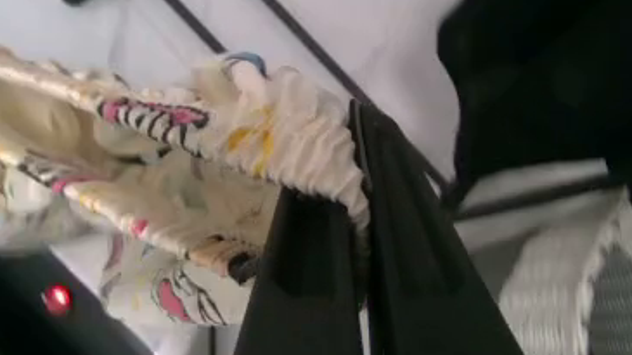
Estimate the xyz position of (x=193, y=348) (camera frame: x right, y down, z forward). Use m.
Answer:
(-0.138, 0.191, 0.634)

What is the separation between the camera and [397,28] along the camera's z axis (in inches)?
44.43

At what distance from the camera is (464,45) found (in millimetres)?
699

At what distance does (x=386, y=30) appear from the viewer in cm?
111.9

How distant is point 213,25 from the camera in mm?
994

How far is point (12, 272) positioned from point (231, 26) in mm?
582

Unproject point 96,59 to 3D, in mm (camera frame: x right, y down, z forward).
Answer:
(-366, -195, 908)

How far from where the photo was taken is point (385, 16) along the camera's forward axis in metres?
1.125

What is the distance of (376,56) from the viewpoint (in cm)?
109.9

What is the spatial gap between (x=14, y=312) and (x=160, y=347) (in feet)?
0.522

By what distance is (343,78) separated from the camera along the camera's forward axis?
106.2 centimetres

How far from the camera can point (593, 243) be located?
607 millimetres

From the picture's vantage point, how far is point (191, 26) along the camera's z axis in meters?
0.978

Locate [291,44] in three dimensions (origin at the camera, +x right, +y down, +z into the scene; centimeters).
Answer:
(-4.6, -25.0, 104.0)

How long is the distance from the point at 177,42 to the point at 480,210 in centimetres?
58.2
